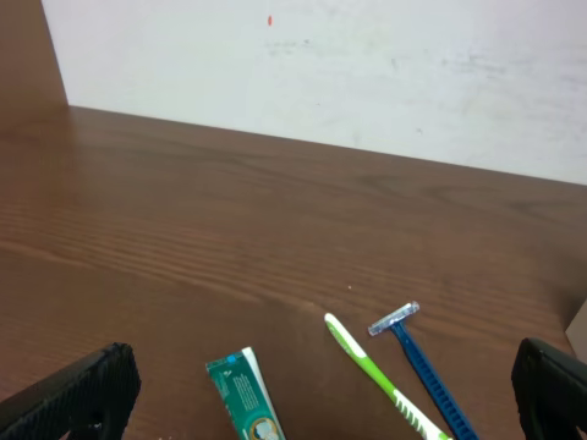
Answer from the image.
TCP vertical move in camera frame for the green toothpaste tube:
down
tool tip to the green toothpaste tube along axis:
12 cm
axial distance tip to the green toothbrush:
9 cm
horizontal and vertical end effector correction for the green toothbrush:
right 6 cm, down 15 cm
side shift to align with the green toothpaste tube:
left 5 cm
